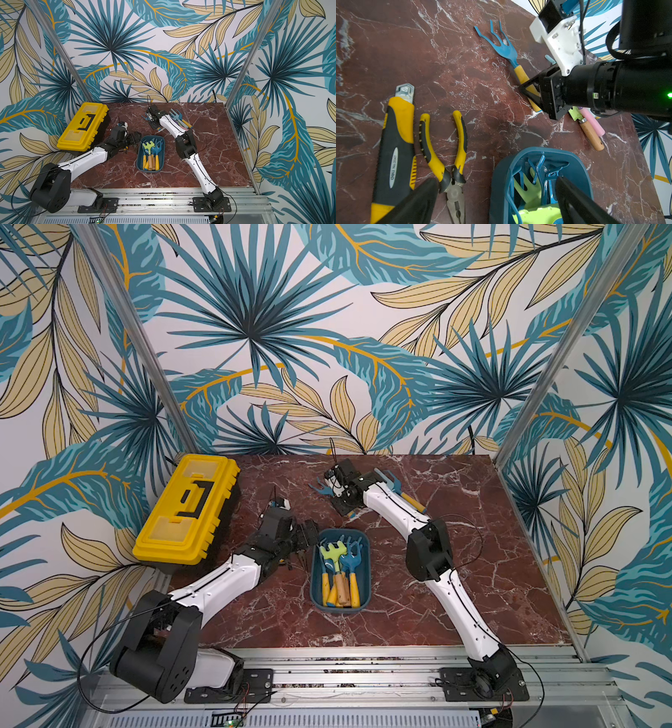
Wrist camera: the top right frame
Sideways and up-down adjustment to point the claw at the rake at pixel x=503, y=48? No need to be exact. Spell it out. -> eighteen millimetres right, seventy-nine millimetres up
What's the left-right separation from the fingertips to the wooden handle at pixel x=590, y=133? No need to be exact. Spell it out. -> two hundred fifty-three millimetres right
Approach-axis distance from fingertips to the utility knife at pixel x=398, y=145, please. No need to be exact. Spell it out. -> forty-nine millimetres
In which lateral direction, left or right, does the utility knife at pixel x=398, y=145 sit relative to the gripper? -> left
